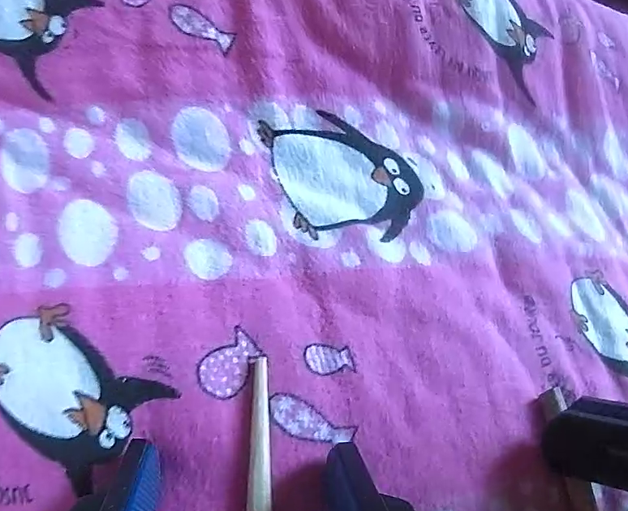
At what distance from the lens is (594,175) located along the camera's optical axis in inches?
8.12

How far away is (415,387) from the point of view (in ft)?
0.45

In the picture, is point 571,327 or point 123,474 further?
point 571,327

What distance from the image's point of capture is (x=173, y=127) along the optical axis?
16.4 cm

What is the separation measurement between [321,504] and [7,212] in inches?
5.16

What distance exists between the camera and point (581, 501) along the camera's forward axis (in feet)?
0.42

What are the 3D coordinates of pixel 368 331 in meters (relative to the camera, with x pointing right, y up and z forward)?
(0.016, -0.022, 0.145)

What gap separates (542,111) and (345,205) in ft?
0.36

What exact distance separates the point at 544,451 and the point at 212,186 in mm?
134

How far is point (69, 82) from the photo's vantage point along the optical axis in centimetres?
15.4

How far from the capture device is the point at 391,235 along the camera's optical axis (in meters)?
0.17

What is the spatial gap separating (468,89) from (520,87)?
0.094ft

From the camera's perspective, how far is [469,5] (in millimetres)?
188

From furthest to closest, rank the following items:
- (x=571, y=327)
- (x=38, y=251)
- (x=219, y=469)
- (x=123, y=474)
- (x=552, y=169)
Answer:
(x=552, y=169) → (x=571, y=327) → (x=38, y=251) → (x=219, y=469) → (x=123, y=474)

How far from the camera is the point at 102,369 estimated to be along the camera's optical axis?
4.80 inches

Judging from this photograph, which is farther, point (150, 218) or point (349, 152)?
point (349, 152)

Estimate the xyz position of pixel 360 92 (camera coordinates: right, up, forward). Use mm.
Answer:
(19, 62, 184)

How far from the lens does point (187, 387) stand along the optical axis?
0.12 m

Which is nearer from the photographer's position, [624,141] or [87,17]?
[87,17]

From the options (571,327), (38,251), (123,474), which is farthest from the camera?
(571,327)

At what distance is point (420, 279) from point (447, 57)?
96mm

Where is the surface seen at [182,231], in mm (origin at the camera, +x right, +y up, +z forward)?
(-40, 8, 150)

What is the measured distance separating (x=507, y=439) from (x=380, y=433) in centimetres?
4.1
